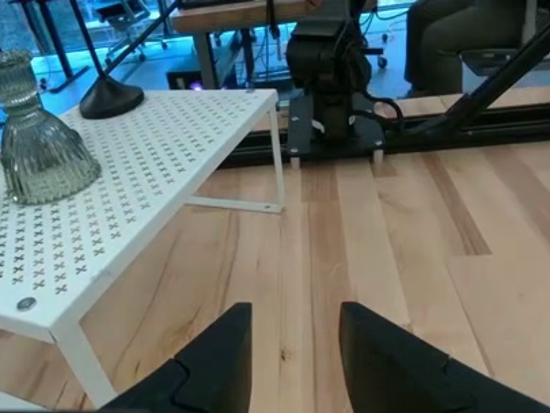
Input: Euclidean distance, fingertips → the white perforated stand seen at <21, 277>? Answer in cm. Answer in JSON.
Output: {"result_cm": 19.3}
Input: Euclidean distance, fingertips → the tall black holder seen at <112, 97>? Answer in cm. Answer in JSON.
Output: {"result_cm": 40.3}
